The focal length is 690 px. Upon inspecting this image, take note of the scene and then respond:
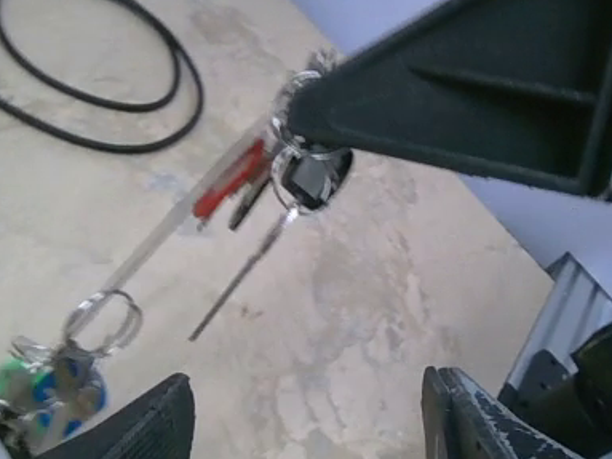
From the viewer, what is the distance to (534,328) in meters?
0.639

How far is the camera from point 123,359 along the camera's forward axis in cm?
37.4

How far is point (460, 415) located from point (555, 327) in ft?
1.928

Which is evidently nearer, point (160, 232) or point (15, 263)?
point (15, 263)

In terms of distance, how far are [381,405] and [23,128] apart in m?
0.289

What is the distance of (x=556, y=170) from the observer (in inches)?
7.00

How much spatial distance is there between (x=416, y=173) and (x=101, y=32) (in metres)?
0.319

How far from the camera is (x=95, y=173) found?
447 mm

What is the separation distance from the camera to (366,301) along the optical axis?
52.1 centimetres

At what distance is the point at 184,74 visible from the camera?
566mm

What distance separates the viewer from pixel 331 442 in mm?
417

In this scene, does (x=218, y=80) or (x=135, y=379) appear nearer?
(x=135, y=379)

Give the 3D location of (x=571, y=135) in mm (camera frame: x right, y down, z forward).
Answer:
(70, -25, 177)

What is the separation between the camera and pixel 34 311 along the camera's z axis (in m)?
0.364

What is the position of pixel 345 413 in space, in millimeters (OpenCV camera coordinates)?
(26, 119, 439)

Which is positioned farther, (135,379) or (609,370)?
(609,370)

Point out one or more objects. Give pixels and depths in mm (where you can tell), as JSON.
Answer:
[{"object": "keys", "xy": [24, 397], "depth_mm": 321}, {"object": "keyring", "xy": [226, 183]}]

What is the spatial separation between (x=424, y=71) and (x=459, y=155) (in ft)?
0.079
